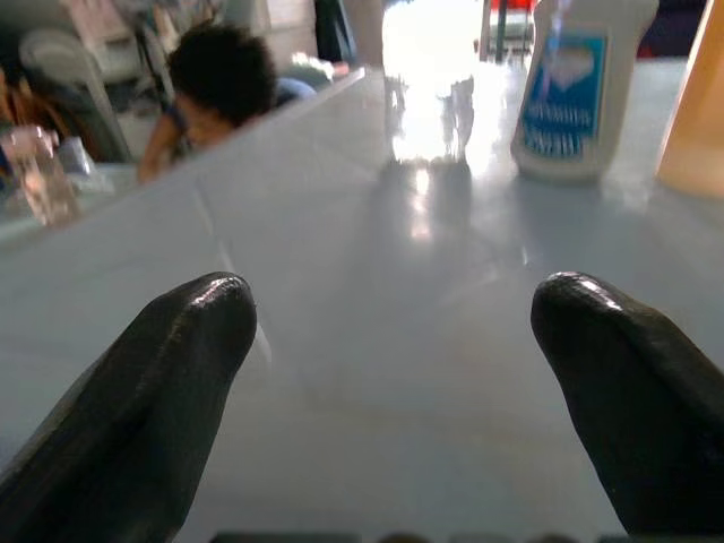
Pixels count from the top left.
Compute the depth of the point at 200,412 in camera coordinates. 7 cm
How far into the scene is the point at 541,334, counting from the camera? 10 cm
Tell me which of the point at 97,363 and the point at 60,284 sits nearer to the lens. the point at 97,363
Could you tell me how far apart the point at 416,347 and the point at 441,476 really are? 5 cm
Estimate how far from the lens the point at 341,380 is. 14 cm
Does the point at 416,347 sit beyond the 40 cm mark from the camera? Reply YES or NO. NO
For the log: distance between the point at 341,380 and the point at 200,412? 7 cm
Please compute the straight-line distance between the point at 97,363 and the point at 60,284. 15 cm
